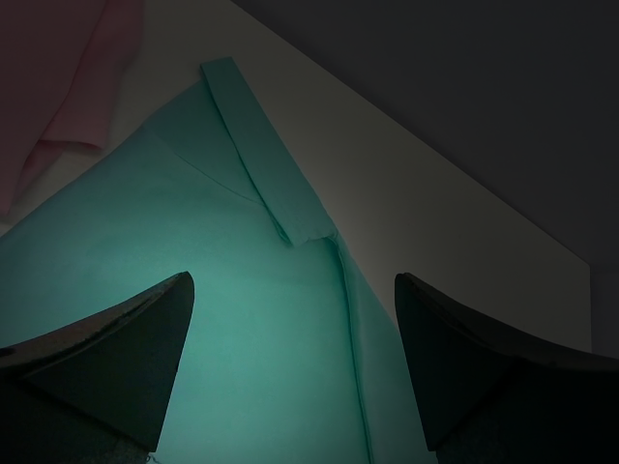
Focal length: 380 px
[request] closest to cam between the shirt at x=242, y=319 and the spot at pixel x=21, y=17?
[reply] The spot at pixel x=21, y=17.
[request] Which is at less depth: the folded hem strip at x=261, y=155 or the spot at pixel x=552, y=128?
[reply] The folded hem strip at x=261, y=155.
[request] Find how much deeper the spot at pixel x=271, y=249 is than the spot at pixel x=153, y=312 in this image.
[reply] About 206 millimetres.
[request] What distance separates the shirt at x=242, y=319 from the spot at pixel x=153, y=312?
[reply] About 188 millimetres.
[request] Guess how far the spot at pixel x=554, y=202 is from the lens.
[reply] About 544 millimetres.
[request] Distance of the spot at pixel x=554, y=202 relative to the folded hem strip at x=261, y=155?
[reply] About 456 millimetres.
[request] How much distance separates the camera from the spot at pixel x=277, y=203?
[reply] About 321 millimetres.
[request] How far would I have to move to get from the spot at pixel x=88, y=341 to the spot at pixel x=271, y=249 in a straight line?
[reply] About 236 millimetres.
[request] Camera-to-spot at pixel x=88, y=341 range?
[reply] About 82 millimetres.
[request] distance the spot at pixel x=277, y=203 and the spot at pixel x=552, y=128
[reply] About 310 millimetres.
